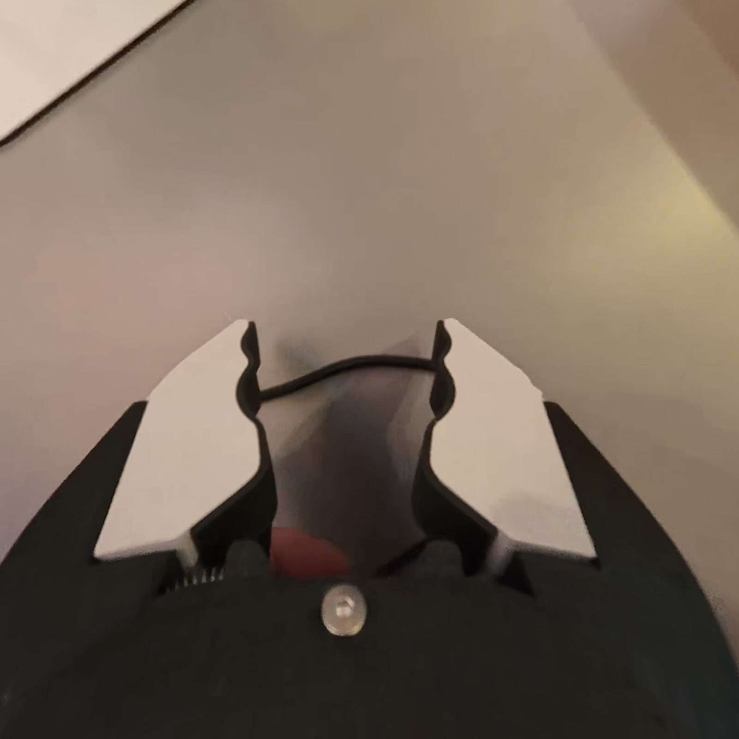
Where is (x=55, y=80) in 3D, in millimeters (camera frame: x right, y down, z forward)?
(-145, -133, 155)

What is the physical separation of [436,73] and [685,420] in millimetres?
172

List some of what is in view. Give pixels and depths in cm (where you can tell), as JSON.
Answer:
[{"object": "grey table", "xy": [383, 149], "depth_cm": 15.5}, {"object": "thin black cable", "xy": [354, 362]}]

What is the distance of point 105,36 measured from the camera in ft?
0.507

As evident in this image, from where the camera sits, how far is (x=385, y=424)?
155 millimetres

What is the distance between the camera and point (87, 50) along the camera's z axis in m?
0.155

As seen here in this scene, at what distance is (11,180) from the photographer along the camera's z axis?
0.159 meters

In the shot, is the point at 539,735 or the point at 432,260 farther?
the point at 432,260

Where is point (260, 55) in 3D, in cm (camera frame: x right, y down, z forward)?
(-4.9, -14.0, 15.6)

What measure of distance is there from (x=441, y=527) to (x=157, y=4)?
0.778ft

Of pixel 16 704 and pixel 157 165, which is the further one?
pixel 157 165

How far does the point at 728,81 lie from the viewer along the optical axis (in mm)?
151

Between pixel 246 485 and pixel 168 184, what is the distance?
15.3cm

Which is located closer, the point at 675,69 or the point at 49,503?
the point at 49,503

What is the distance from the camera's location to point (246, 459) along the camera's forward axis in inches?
2.91

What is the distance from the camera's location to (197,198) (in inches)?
6.19

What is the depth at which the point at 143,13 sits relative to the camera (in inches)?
6.07

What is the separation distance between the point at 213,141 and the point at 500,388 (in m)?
0.160
